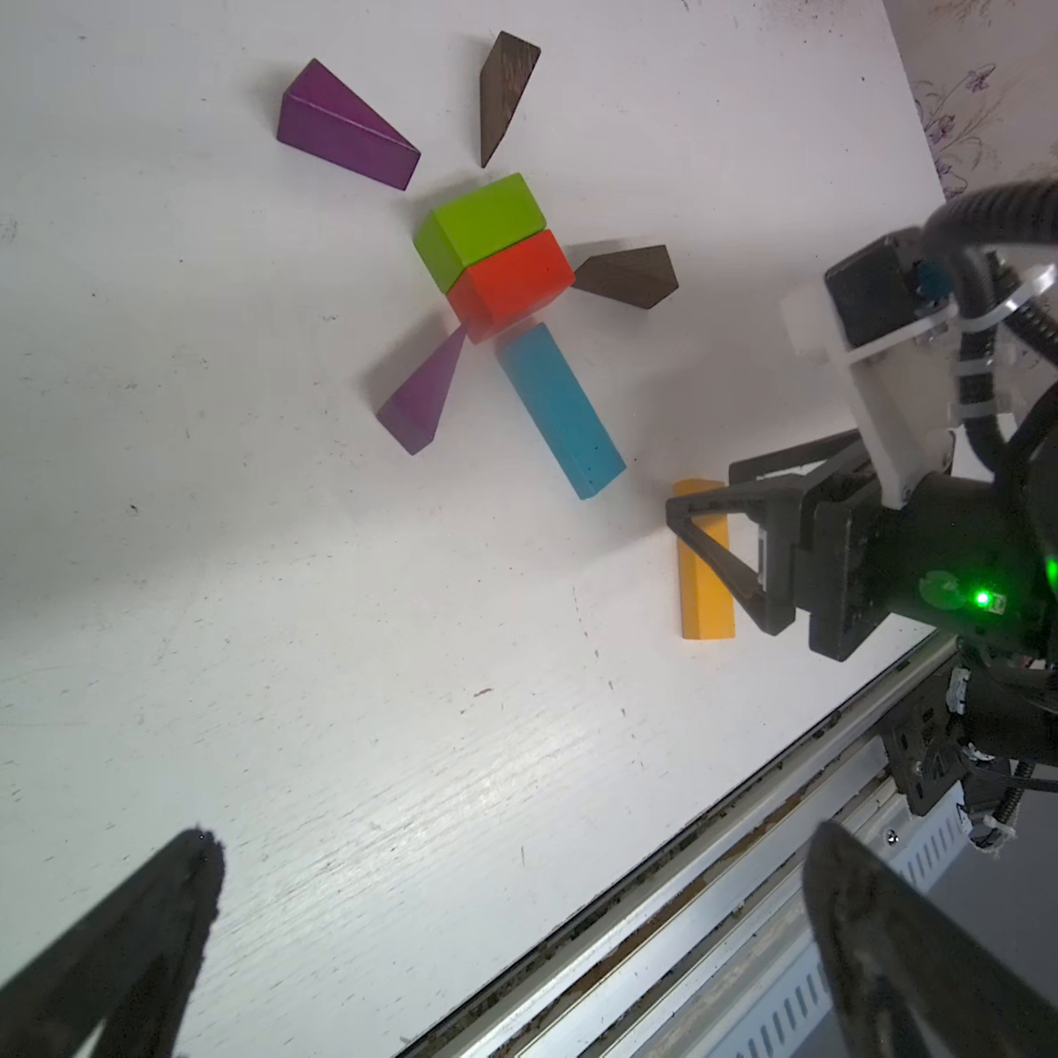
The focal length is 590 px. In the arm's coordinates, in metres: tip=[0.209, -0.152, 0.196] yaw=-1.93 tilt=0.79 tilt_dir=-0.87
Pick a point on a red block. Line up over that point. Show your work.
Red block: pixel (516, 279)
Going straight down, the gripper lands at: (327, 724)
Offset right in the image ≈ 0.077 m
Offset up in the image ≈ 0.203 m
Image right, in the arm's axes = (cos(yaw), sin(yaw)) = (cos(-1.93), sin(-1.93)) = (-0.352, -0.936)
Image up, in the arm's axes = (-sin(yaw), cos(yaw)) = (0.936, -0.352)
Move = offset right * image right + offset up * image up = 0.077 * (-0.352, -0.936) + 0.203 * (0.936, -0.352) = (0.163, -0.144) m
Target = tip + move = (0.209, -0.152) + (0.163, -0.144) = (0.372, -0.296) m
Distance to move = sqrt(0.163^2 + (-0.144)^2) = 0.217 m
Lined up already (within 0.02 m)? 0.217 >= 0.02, so no
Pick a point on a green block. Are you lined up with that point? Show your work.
Green block: pixel (483, 225)
Going straight down, the gripper lands at: (327, 724)
Offset right in the image ≈ 0.058 m
Offset up in the image ≈ 0.226 m
Image right, in the arm's axes = (cos(yaw), sin(yaw)) = (cos(-1.93), sin(-1.93)) = (-0.352, -0.936)
Image up, in the arm's axes = (-sin(yaw), cos(yaw)) = (0.936, -0.352)
Move = offset right * image right + offset up * image up = 0.058 * (-0.352, -0.936) + 0.226 * (0.936, -0.352) = (0.191, -0.134) m
Target = tip + move = (0.209, -0.152) + (0.191, -0.134) = (0.400, -0.286) m
Distance to move = sqrt(0.191^2 + (-0.134)^2) = 0.233 m
Lined up (within 0.02 m)? 0.233 >= 0.02, so no
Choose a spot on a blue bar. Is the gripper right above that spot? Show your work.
Blue bar: pixel (561, 413)
Going straight down, the gripper lands at: (327, 724)
Offset right in the image ≈ 0.111 m
Offset up in the image ≈ 0.148 m
Image right, in the arm's axes = (cos(yaw), sin(yaw)) = (cos(-1.93), sin(-1.93)) = (-0.352, -0.936)
Image up, in the arm's axes = (-sin(yaw), cos(yaw)) = (0.936, -0.352)
Move = offset right * image right + offset up * image up = 0.111 * (-0.352, -0.936) + 0.148 * (0.936, -0.352) = (0.099, -0.156) m
Target = tip + move = (0.209, -0.152) + (0.099, -0.156) = (0.308, -0.308) m
Distance to move = sqrt(0.099^2 + (-0.156)^2) = 0.185 m
Lined up (within 0.02 m)? 0.185 >= 0.02, so no
